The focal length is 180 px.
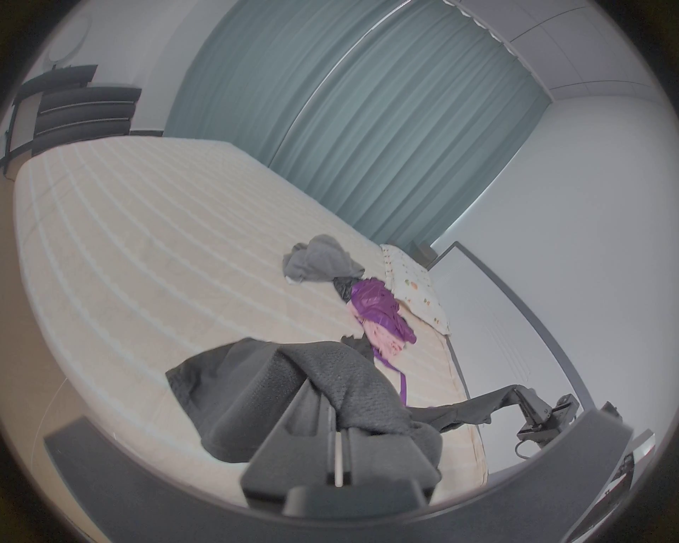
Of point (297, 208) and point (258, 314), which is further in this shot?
point (297, 208)

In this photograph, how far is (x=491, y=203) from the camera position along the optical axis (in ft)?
3.86

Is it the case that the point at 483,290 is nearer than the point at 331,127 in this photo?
Yes

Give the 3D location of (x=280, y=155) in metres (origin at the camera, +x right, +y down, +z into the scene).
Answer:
(-0.529, -1.049, 1.440)

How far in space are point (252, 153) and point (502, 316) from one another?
2.23m

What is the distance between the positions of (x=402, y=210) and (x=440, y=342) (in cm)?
119.2

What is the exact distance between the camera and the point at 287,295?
1.574 ft

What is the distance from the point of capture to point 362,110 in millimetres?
1186

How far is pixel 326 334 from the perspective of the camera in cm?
46.4

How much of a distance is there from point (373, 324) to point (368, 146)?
1445 millimetres

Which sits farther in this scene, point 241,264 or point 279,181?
point 279,181

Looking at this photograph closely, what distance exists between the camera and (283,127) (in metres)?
1.31

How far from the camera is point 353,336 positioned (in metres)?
0.51

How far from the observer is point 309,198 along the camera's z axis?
125.4 centimetres

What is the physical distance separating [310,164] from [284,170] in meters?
0.25

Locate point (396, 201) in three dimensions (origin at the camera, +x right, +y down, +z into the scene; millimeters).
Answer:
(517, -634, 1552)

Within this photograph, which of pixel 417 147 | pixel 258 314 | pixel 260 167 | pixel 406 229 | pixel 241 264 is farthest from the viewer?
pixel 406 229

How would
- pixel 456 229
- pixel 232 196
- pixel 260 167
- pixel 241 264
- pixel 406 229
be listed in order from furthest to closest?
pixel 406 229 → pixel 456 229 → pixel 260 167 → pixel 232 196 → pixel 241 264

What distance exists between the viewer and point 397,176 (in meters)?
1.43

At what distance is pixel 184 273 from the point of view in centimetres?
32.2

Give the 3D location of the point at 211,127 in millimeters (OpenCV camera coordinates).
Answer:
(-1313, -1496, 1332)

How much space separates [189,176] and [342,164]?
1224 mm

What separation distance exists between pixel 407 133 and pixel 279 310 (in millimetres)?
1642
